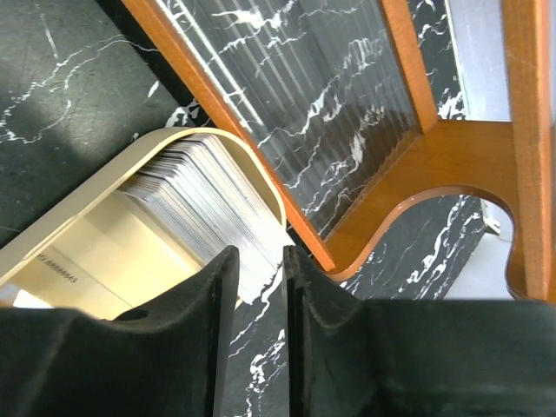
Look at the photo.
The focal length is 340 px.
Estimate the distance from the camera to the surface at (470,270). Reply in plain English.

21 inches or so.

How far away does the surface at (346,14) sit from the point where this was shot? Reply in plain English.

I'd say 10 inches.

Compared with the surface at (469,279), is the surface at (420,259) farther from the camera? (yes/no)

No.

